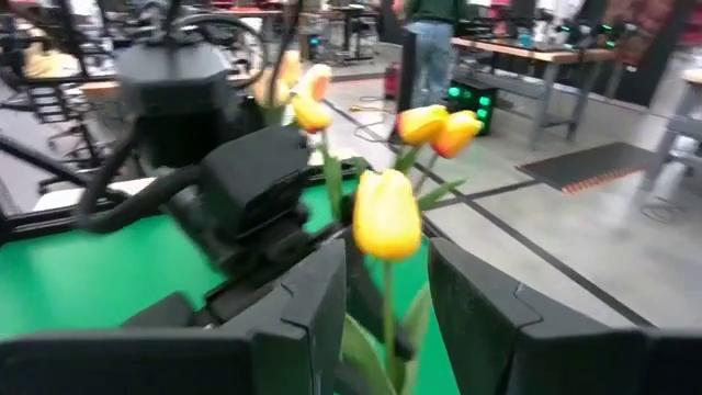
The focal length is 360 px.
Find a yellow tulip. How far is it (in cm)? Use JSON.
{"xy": [386, 210], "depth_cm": 18.3}
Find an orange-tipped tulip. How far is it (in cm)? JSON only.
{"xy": [464, 126], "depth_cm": 30.7}
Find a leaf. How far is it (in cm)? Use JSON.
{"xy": [359, 354], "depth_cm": 17.8}
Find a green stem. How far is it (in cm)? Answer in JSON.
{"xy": [388, 314], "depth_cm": 20.1}
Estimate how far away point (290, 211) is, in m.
0.216
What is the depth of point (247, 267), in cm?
20.6
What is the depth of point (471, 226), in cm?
214.5
